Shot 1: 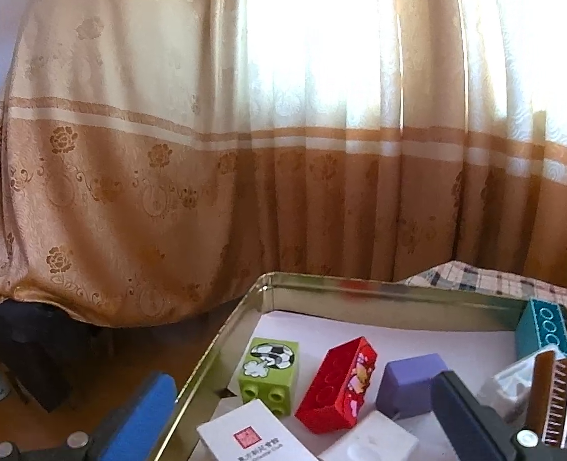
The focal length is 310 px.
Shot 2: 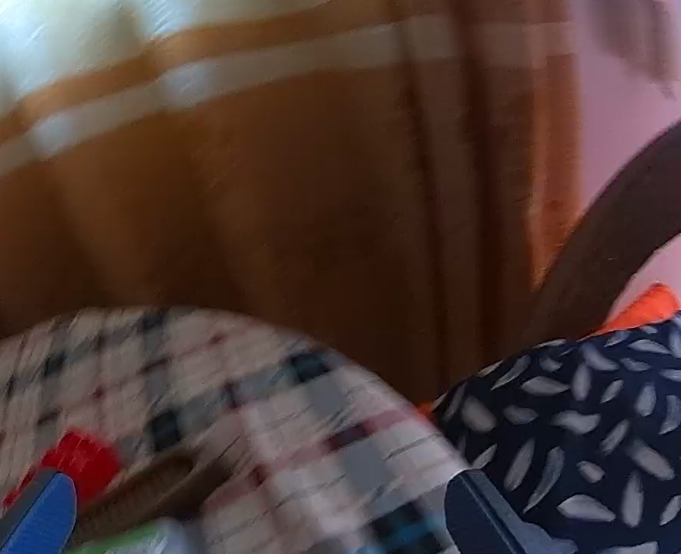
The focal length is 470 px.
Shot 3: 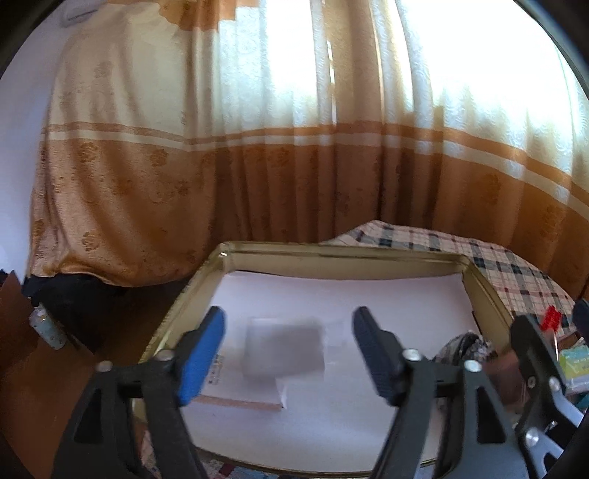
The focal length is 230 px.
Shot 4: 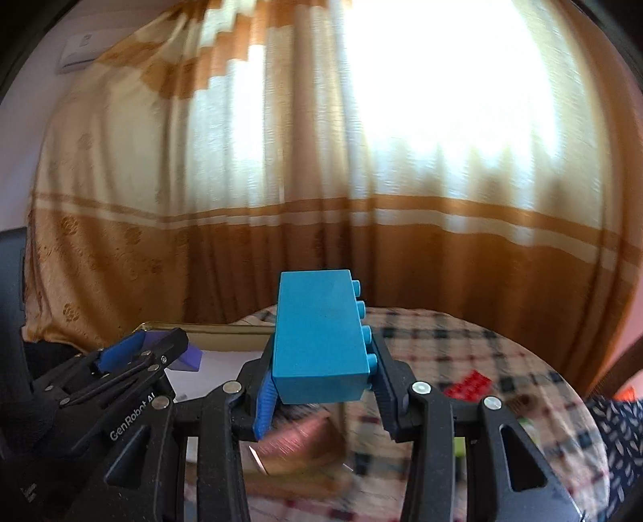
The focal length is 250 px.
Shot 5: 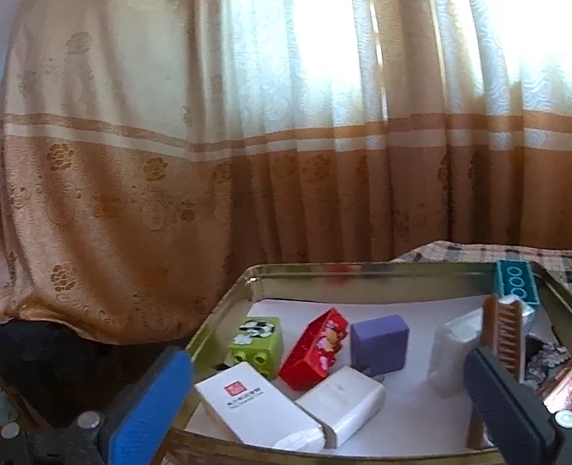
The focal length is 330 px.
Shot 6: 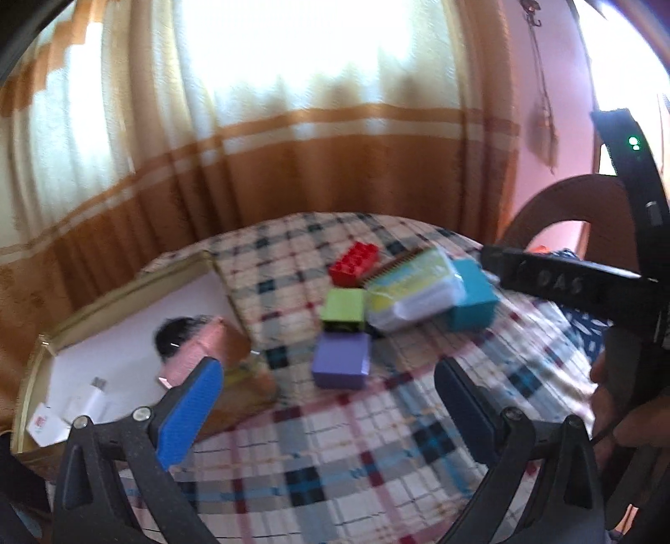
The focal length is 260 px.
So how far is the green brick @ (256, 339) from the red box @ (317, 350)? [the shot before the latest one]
A string stretched from the green brick @ (256, 339) to the red box @ (317, 350) would measure 4.6cm.

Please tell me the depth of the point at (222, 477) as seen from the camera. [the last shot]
The distance from the camera to the point at (222, 477) comes out to 12.2cm.

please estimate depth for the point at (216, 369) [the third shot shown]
Looking through the camera, the point at (216, 369) is about 12.7cm away.

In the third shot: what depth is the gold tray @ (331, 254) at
Along the camera's viewing axis, the gold tray @ (331, 254) is 23.4cm out.

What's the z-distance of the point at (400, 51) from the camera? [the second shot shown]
The camera depth at the point at (400, 51) is 34.5cm.

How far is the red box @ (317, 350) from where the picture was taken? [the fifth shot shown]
The distance between the lens and the red box @ (317, 350) is 20.4cm.

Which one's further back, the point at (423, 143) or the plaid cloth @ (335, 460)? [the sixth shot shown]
Checking the point at (423, 143) against the plaid cloth @ (335, 460), the farther from the camera turns out to be the point at (423, 143).

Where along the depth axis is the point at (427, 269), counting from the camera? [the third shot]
The camera is separated from the point at (427, 269) by 22.1cm.

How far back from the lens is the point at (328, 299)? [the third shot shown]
The point at (328, 299) has a depth from the camera of 22.1cm.

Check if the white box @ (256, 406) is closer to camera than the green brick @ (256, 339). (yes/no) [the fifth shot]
Yes.

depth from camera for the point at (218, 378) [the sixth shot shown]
The camera sees the point at (218, 378) at a depth of 10.1cm.

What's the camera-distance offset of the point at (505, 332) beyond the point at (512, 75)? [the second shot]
Subtracting the depth of the point at (512, 75) from that of the point at (505, 332) gives 11.0cm.

